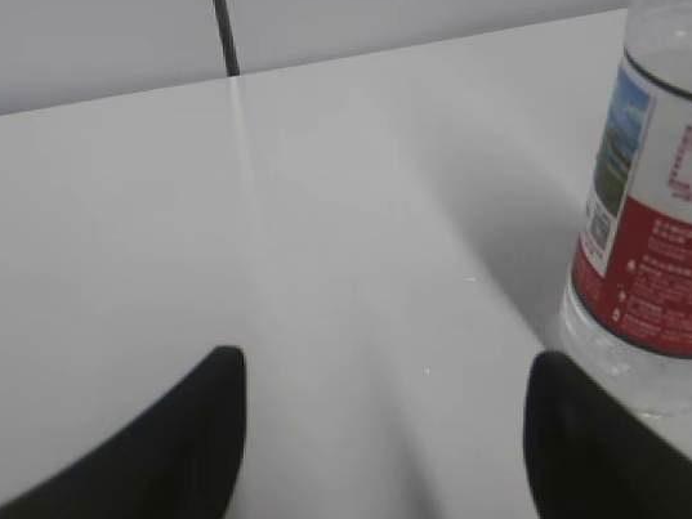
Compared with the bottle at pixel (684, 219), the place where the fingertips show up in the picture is lower.
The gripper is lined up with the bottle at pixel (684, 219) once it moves 7.7 cm to the right and 1.1 cm up.
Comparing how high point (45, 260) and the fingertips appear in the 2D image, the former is higher.
